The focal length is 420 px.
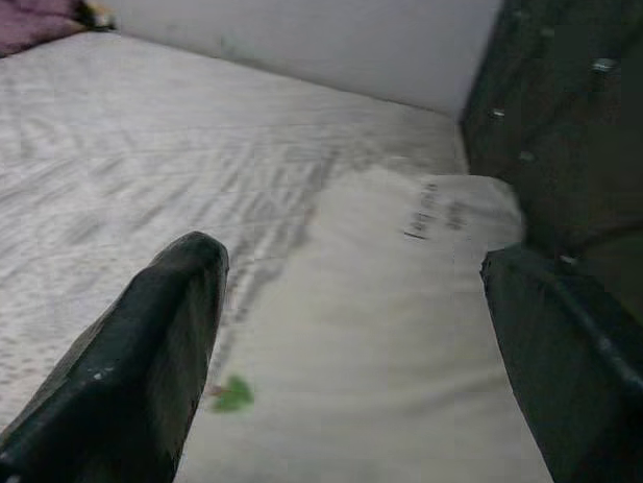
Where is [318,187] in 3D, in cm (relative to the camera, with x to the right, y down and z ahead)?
(-0.6, -11.5, 91.0)

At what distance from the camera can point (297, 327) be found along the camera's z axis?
0.423 m

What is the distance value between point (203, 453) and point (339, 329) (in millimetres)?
157

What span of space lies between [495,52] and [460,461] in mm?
1112

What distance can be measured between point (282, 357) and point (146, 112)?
0.878 meters

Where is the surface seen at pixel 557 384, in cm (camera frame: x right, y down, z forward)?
(4.0, 2.5, 7.3)

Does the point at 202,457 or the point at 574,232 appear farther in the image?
the point at 574,232

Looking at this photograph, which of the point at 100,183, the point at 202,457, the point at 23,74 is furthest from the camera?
the point at 23,74

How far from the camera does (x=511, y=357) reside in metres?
0.091

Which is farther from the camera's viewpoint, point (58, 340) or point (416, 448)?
point (58, 340)

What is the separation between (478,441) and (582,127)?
429 mm

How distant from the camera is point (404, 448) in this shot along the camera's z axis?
32.1cm

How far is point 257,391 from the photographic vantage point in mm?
379

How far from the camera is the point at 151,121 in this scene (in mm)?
1021

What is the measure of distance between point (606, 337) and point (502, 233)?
1.783ft

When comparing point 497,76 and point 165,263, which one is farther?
point 497,76

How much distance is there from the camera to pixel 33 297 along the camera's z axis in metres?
0.555

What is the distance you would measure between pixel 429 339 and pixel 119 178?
2.197 feet

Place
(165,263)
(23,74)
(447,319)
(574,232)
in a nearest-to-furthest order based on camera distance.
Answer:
(165,263) < (447,319) < (574,232) < (23,74)

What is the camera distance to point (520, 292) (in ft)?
0.281

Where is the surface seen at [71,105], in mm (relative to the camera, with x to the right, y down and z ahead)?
(-599, -324, 1016)

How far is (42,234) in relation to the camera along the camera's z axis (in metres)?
0.651

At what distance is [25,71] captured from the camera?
113.3 centimetres
